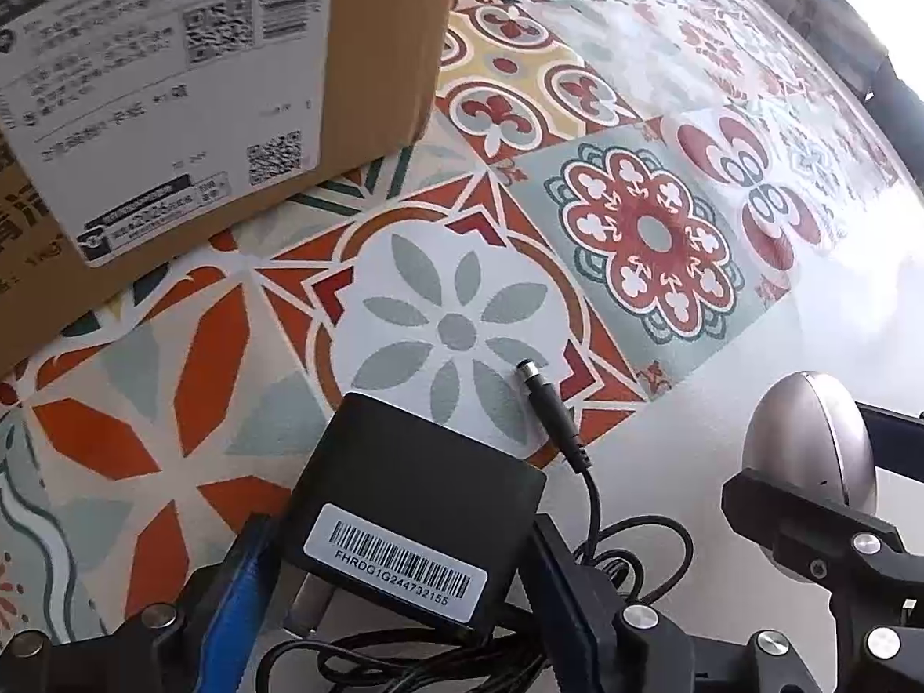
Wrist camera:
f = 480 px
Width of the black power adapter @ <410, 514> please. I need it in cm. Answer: ~5.0 centimetres.
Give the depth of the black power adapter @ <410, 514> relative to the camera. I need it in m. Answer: ~0.099 metres.
